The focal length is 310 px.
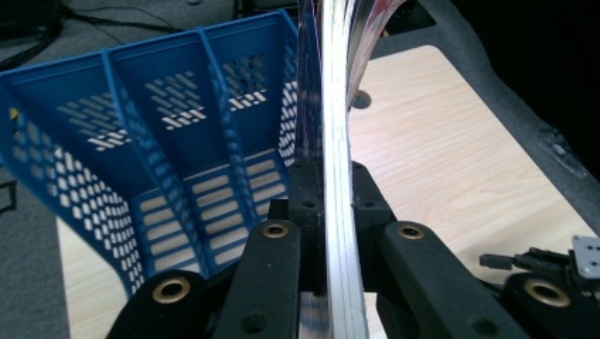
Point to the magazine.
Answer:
[336,106]

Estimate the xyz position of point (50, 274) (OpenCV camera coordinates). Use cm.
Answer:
(-81.6, 34.4, 99.6)

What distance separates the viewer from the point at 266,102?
1.402ft

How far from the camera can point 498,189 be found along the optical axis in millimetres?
550

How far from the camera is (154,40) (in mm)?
278

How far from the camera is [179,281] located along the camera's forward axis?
2.44 inches

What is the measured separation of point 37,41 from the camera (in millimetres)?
1454

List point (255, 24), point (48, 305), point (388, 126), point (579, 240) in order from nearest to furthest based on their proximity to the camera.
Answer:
point (255, 24) < point (579, 240) < point (388, 126) < point (48, 305)

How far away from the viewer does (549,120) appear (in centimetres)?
135.8

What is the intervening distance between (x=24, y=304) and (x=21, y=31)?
125.6cm

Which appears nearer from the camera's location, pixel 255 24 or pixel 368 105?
pixel 255 24

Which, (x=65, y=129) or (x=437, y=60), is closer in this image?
(x=65, y=129)

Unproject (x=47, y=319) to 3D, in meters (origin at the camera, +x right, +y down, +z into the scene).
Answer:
(-0.778, 0.464, 0.940)

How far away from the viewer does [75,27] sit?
5.021 ft

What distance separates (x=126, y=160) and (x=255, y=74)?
20.9 cm

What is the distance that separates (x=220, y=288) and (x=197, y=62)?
298 mm

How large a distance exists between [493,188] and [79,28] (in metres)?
1.903

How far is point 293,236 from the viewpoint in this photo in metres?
0.072
